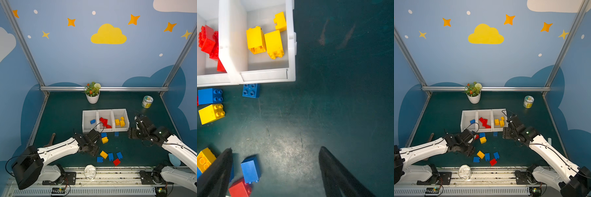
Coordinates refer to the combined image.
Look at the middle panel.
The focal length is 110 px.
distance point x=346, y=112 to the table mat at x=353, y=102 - 24 millimeters.
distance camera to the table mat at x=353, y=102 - 245 millimeters.
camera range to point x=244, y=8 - 227 millimeters.
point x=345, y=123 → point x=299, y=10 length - 247 millimeters.
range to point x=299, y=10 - 246 millimeters.
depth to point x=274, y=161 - 244 millimeters.
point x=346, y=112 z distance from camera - 245 millimeters.
